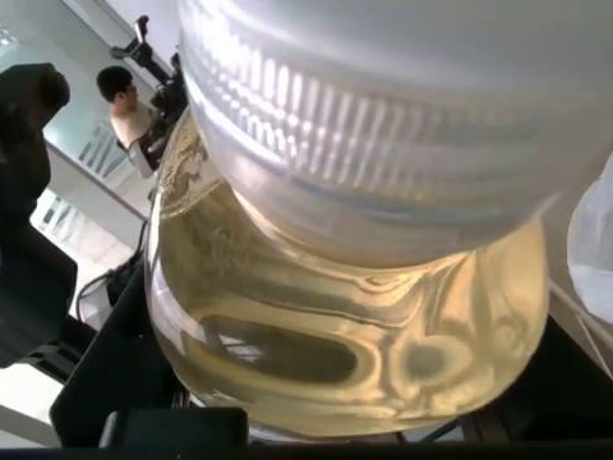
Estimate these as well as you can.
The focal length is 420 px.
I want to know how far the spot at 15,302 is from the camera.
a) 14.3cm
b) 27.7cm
b

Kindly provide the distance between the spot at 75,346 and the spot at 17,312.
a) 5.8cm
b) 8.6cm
a

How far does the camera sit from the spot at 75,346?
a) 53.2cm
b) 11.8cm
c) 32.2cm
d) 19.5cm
c

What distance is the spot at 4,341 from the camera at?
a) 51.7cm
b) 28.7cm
b

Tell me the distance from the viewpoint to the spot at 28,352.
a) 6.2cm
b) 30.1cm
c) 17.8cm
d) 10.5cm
b

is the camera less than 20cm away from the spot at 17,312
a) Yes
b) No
b

